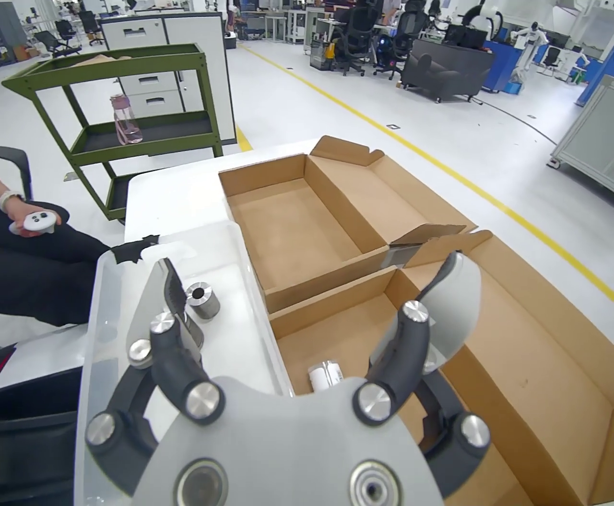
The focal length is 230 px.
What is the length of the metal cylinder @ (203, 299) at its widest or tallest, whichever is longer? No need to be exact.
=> 60 mm
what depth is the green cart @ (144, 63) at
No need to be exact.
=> 785 mm
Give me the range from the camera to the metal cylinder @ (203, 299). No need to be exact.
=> 320 mm
